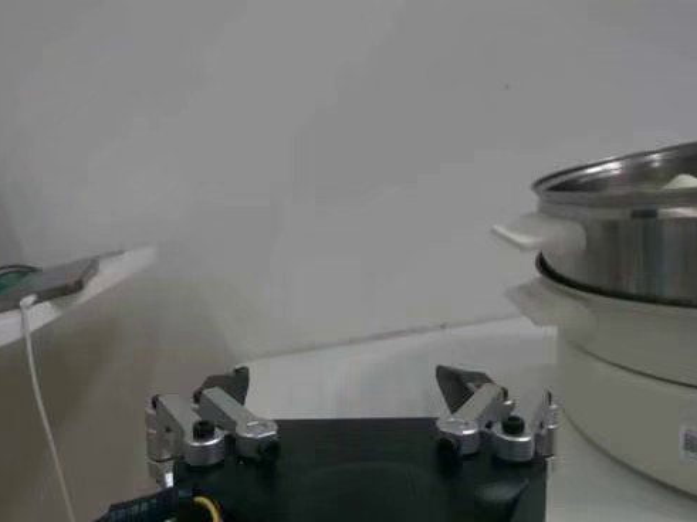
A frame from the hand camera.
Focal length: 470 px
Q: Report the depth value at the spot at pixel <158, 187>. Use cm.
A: The camera is 67.9 cm from the spot at pixel <158, 187>.
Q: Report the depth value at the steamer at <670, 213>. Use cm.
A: The camera is 28.9 cm from the steamer at <670, 213>.
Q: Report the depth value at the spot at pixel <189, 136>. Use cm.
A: The camera is 66.3 cm from the spot at pixel <189, 136>.
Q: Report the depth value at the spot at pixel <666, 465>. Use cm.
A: The camera is 33.3 cm from the spot at pixel <666, 465>.
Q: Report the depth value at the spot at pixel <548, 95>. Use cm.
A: The camera is 65.0 cm from the spot at pixel <548, 95>.
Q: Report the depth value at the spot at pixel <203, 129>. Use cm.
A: The camera is 66.1 cm from the spot at pixel <203, 129>.
